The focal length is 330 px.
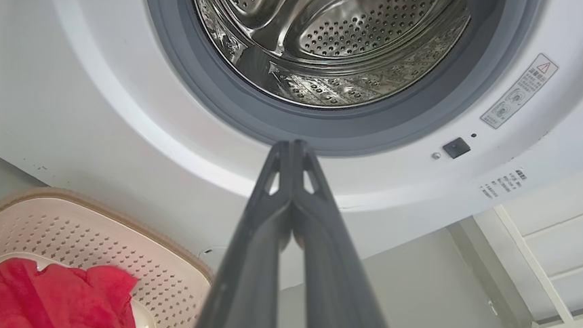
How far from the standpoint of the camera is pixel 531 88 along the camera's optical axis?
1.008 feet

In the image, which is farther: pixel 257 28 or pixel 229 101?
pixel 257 28

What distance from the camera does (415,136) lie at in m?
0.36

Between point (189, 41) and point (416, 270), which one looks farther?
point (416, 270)

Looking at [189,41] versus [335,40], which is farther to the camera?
[335,40]

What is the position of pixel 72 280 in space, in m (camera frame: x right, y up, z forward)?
(-0.249, -0.133, 0.391)

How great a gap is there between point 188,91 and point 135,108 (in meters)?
0.07

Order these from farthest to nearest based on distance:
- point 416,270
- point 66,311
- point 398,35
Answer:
1. point 416,270
2. point 398,35
3. point 66,311

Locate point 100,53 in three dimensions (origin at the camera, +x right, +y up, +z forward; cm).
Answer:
(-19.8, 11.4, 33.6)

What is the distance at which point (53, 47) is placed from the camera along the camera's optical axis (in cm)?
31.8

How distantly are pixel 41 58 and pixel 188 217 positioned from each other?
10.44 inches

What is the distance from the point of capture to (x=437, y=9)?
62.7 centimetres

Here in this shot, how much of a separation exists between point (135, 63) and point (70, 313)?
0.27 metres

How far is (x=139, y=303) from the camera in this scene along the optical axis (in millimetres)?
506

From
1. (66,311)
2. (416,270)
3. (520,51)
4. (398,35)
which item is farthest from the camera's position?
(416,270)

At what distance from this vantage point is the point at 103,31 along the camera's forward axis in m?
0.32

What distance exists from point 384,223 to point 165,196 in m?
0.29

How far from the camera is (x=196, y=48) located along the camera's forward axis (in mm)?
347

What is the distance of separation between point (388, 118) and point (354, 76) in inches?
12.97

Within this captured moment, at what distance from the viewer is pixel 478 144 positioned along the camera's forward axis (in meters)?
0.36

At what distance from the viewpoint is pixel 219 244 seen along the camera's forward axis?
1.732ft

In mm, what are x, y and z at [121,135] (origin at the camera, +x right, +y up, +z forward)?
(-199, 34, 389)

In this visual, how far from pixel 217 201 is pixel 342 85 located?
361 mm
